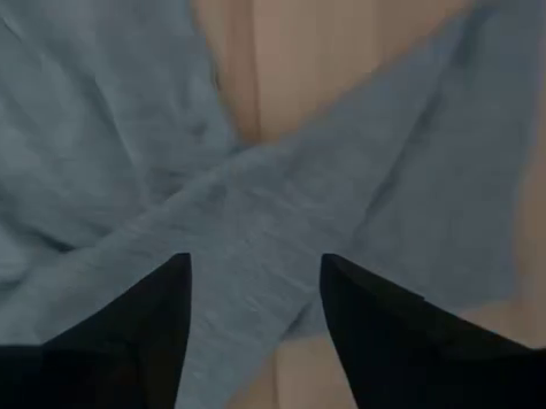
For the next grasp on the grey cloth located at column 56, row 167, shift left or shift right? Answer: Left
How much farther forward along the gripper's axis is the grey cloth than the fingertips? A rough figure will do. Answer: 65mm
